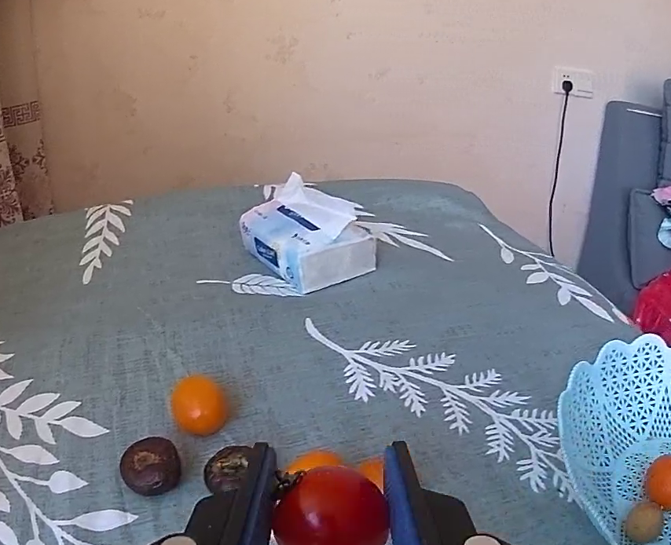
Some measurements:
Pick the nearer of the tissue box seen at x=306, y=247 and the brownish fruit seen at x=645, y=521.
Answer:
Looks like the brownish fruit.
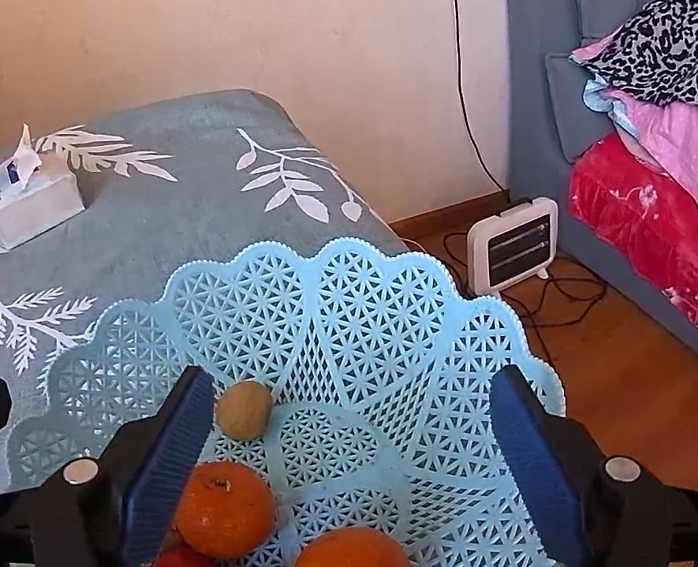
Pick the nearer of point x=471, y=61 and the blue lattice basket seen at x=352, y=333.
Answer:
Looks like the blue lattice basket seen at x=352, y=333.
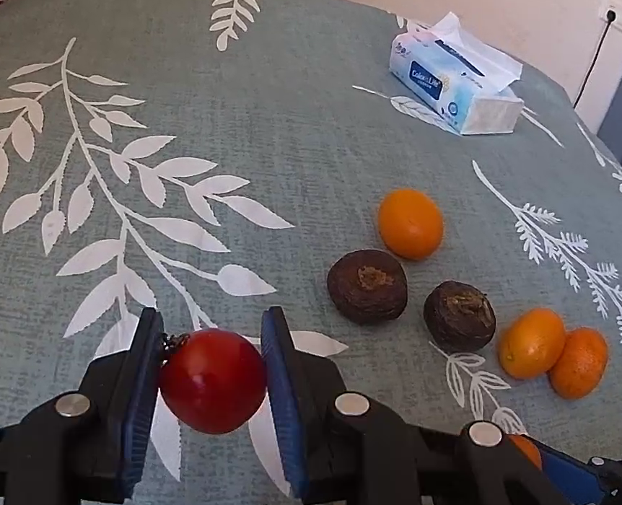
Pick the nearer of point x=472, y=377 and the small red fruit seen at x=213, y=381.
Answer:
Looks like the small red fruit seen at x=213, y=381.
